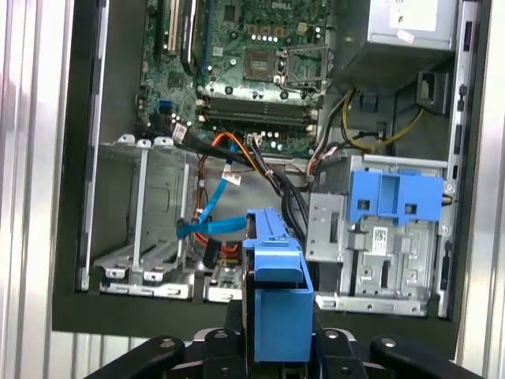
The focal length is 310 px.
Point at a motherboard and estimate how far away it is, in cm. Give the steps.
Pixel: (237, 66)
Edges: (143, 60), (326, 80)
Span in the image = √((326 − 143)² + (80 − 60)²) = 184 px
Real span ≈ 24.6 cm
Distance from the camera = focal length × real span / span in the image = 310 × 24.6 / 184 = 41.4 cm
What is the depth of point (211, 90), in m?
0.420
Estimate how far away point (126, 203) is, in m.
0.417
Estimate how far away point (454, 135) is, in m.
0.278
